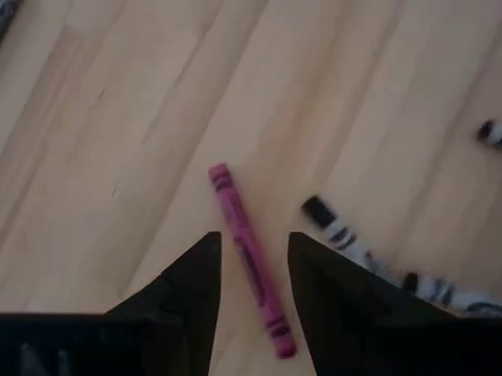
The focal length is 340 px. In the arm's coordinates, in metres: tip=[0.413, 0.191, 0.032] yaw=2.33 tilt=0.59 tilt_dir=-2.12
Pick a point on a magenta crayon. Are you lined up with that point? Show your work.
Magenta crayon: pixel (251, 252)
Going straight down, the gripper lands at: (264, 253)
Error right in the image ~ -0.005 m
Error up in the image ~ 0.001 m
Image right, in the arm's axes = (cos(yaw), sin(yaw)) = (cos(2.33), sin(2.33)) = (-0.688, 0.725)
Image up, in the arm's axes = (-sin(yaw), cos(yaw)) = (-0.725, -0.688)
Move = error right * image right + error up * image up = -0.005 * (-0.688, 0.725) + 0.001 * (-0.725, -0.688) = (0.003, -0.004) m
New position = tip + move = (0.413, 0.191) + (0.003, -0.004) = (0.416, 0.187) m
Distance to move = sqrt(0.003**2 + (-0.004)**2) = 0.005 m
Lined up (within 0.02 m)? 0.005 < 0.02, so yes
